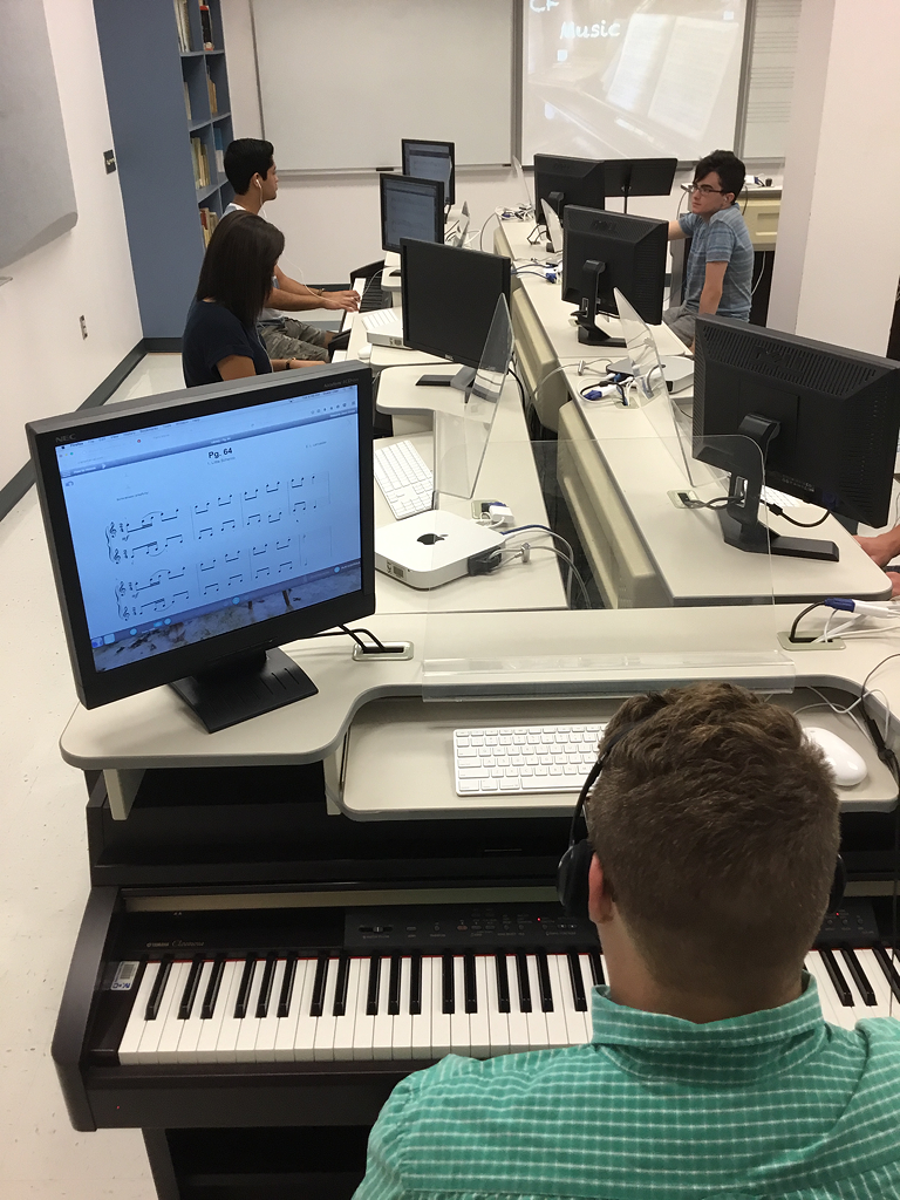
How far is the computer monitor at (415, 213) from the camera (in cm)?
439.5
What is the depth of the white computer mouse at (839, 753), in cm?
135.1
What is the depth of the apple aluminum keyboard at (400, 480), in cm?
243.4
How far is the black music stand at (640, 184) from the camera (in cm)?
508.2
